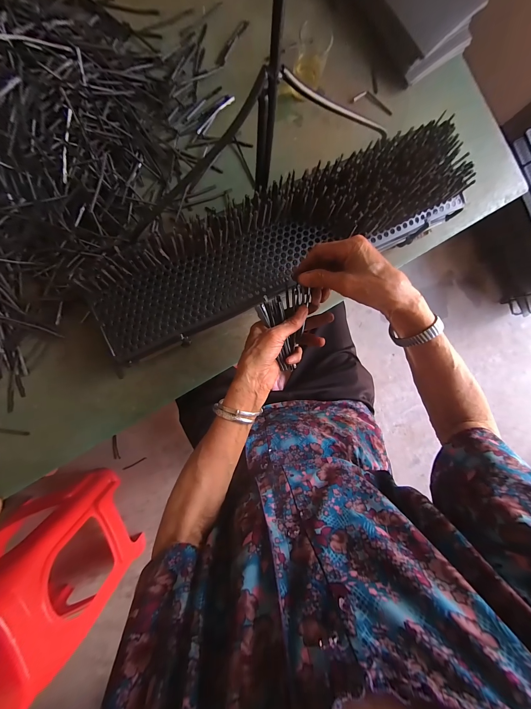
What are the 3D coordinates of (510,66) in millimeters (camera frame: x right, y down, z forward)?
(1101, -1294, 1105)

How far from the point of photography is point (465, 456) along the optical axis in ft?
0.943

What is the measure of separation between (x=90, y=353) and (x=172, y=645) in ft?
1.312

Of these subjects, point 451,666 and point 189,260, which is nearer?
point 451,666

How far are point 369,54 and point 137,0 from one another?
0.430m

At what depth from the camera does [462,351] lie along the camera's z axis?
1199 millimetres

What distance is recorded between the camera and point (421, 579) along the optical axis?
7.14 inches

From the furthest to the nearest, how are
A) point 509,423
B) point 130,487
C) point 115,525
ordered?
point 509,423
point 130,487
point 115,525

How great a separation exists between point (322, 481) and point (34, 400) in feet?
1.597

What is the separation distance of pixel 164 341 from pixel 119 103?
1.317ft

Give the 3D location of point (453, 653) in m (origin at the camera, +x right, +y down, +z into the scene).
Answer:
(0.108, 0.172, 0.141)

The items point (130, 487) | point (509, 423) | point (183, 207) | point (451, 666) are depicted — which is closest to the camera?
point (451, 666)

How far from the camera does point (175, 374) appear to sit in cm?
43.9

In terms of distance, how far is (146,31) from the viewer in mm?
426

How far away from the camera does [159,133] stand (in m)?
0.430

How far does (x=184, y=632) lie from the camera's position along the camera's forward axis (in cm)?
20.3

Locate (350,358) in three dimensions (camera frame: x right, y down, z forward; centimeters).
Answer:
(20.1, 0.9, 58.1)

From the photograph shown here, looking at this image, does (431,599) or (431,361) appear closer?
(431,599)

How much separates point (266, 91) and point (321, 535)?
1.407 ft

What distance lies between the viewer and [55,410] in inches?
16.71

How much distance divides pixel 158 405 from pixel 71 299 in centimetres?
22.9

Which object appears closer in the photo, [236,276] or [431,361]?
[431,361]

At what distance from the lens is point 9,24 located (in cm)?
33.2
